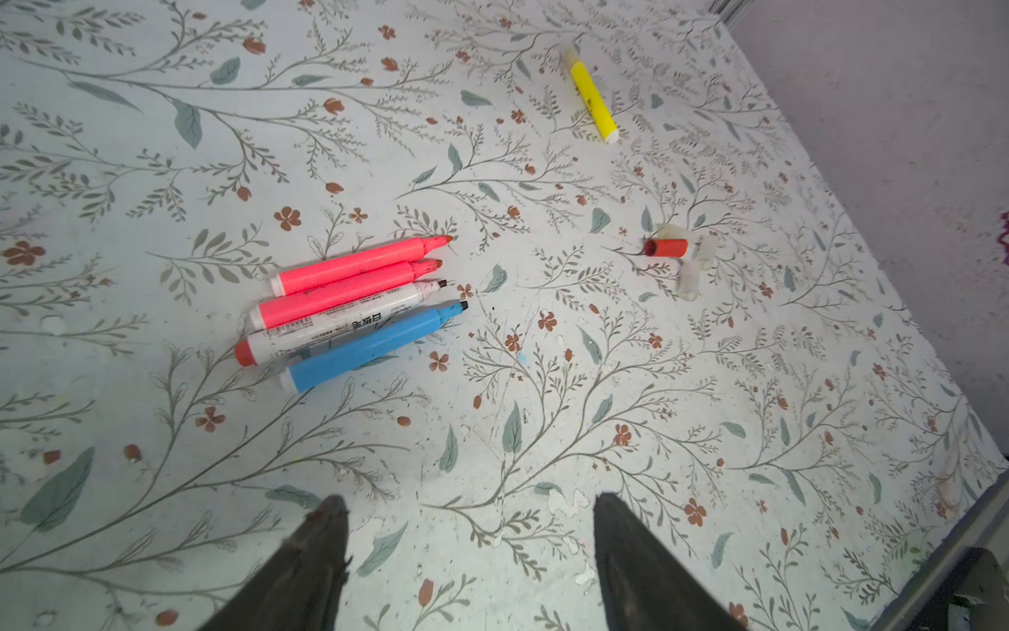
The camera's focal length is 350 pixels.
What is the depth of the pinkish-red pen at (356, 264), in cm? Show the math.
Physical span ≈ 12.0 cm
Edges: (271, 287), (450, 240)
Span in pixels = √((450 - 271)² + (287 - 240)²) = 185 px
Distance = focal length · physical span / span in pixels = 350 · 12.0 / 185 = 22.7 cm
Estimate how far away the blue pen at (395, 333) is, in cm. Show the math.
Physical span ≈ 12.0 cm
Edges: (282, 385), (467, 302)
Span in pixels = √((467 - 282)² + (385 - 302)²) = 203 px
Distance = focal length · physical span / span in pixels = 350 · 12.0 / 203 = 20.7 cm
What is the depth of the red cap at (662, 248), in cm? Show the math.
Physical span ≈ 4.3 cm
Edges: (644, 248), (687, 248)
Span in pixels = 687 - 644 = 43 px
Distance = focal length · physical span / span in pixels = 350 · 4.3 / 43 = 35.0 cm
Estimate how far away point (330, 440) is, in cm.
20.2
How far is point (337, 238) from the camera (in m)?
0.24
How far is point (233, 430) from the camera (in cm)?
18.9
